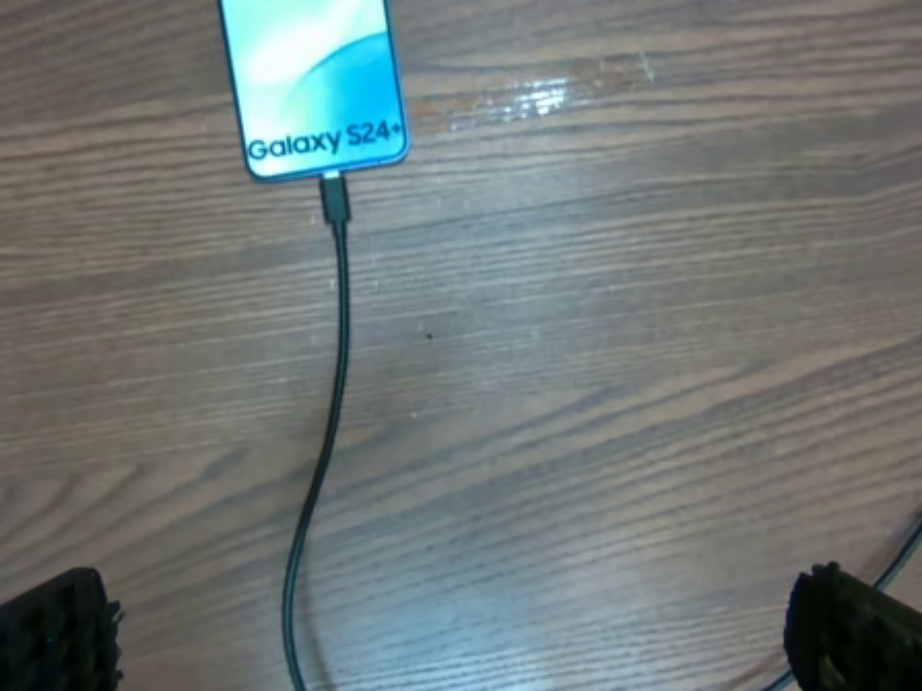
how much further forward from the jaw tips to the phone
about 26.0 cm

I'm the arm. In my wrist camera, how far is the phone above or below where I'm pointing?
up by 6.9 cm

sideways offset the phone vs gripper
left by 5.7 cm

